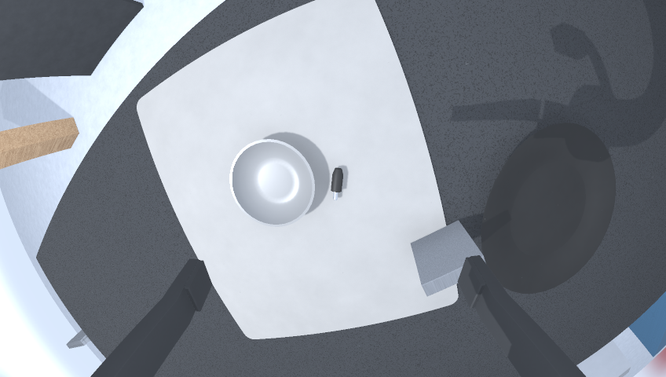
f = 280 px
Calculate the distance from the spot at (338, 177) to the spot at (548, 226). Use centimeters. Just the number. 29.6
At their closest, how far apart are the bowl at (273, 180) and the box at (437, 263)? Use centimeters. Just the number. 12.9
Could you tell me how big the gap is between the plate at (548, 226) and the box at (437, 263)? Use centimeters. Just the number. 1.8
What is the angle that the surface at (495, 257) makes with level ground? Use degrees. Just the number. 26
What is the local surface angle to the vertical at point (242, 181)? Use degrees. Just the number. 48
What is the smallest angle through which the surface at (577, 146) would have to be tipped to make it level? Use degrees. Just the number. 26
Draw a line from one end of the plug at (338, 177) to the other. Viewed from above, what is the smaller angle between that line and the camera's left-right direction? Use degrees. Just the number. 85
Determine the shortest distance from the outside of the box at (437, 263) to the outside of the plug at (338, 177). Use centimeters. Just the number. 10.6
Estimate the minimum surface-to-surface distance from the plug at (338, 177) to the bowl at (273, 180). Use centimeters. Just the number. 2.1
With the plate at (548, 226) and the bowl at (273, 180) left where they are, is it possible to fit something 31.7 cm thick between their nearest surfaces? No.
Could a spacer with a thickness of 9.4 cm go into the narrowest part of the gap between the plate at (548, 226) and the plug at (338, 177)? Yes.
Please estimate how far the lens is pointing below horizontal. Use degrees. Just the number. 72
